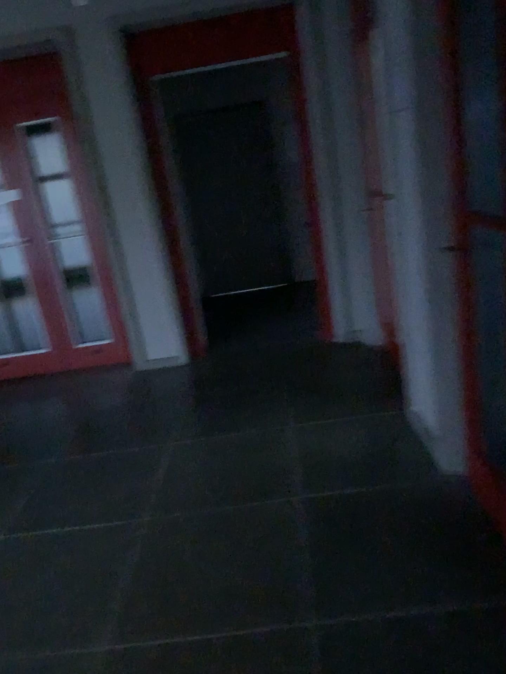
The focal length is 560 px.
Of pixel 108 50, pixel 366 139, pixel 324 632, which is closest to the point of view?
pixel 324 632

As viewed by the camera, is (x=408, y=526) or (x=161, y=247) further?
(x=161, y=247)

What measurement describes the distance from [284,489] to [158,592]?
0.72m

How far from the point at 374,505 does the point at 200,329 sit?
8.46 ft

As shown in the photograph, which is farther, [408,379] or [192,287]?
[192,287]

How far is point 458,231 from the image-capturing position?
6.48ft

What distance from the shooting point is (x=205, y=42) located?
388 centimetres

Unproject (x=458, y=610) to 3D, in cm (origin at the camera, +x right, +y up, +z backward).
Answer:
(62, -85, -170)

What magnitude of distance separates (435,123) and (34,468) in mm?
2597

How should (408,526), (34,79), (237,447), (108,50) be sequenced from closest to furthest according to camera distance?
(408,526), (237,447), (108,50), (34,79)

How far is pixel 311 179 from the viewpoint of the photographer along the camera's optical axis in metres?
4.07

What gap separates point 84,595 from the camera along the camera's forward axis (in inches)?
80.1

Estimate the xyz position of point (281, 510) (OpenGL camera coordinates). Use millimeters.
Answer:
(125, -752, -2330)

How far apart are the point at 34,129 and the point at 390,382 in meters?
3.16

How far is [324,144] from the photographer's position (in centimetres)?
399

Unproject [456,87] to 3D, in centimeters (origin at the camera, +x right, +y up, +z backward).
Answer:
(68, 81, -188)

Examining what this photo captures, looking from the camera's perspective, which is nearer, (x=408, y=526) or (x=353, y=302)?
(x=408, y=526)

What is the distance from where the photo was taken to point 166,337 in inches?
172

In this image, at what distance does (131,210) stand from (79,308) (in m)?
1.01

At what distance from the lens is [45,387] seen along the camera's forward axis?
4.39 meters

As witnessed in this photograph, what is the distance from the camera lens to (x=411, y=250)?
2.56 meters

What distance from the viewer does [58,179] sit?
4324 mm

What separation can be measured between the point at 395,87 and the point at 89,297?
304 centimetres
